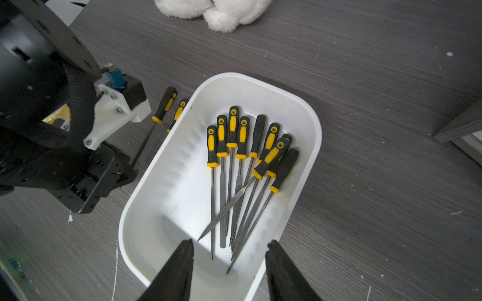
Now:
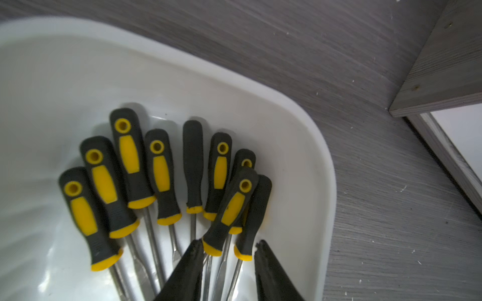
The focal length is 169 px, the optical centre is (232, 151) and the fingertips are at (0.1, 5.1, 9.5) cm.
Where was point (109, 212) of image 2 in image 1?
[219, 144]
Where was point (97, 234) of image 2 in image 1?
[212, 151]
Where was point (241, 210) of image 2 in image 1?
[275, 156]
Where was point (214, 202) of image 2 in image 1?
[264, 155]
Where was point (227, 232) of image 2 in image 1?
[266, 170]
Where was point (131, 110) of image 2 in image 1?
[238, 107]
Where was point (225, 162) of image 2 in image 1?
[274, 136]
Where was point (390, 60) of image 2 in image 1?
[438, 98]
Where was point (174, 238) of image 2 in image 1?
[240, 168]
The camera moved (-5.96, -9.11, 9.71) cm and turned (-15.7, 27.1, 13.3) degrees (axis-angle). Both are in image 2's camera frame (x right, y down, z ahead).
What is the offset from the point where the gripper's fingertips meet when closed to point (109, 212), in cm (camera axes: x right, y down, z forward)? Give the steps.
In image 1: (219, 144)
Lens distortion: small
With the camera's turn undone = (219, 144) rotated by (15.7, -27.1, -13.3) degrees = (117, 105)
Shift in y = 105 − 212 = -107 px
Pixels from centre = 105 − 151 = -46 px
Depth = (focal length × move down − pixels from centre × move ahead) / shift = (169 × (-9.11) − (-46) × 9.71) / (-107) = (-1539.59 − (-446.66)) / (-107) = -1092.93 / (-107) = 10.2 cm
Right of the camera ≈ -7.4 cm
Down from the camera ≈ 3.4 cm
From the fingertips = (right, down, depth) − fingertips = (-7.4, 3.4, 10.2) − (0.1, 5.1, 9.5) = (-7.5, -1.7, 0.7) cm
Between the fingers? no
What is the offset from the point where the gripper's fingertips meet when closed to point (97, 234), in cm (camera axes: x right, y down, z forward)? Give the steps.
In image 1: (212, 151)
Lens distortion: small
With the camera's turn undone = (212, 151) rotated by (15.7, -27.1, -13.3) degrees = (111, 115)
Shift in y = 115 − 234 = -119 px
Pixels from centre = 115 − 151 = -36 px
Depth = (focal length × move down − pixels from centre × move ahead) / shift = (169 × (-9.11) − (-36) × 9.71) / (-119) = (-1539.59 − (-349.56)) / (-119) = -1190.03 / (-119) = 10.0 cm
Right of the camera ≈ -7.9 cm
Down from the camera ≈ 4.6 cm
From the fingertips = (right, down, depth) − fingertips = (-7.9, 4.6, 10.0) − (0.1, 5.1, 9.5) = (-8.0, -0.5, 0.5) cm
Between the fingers? no
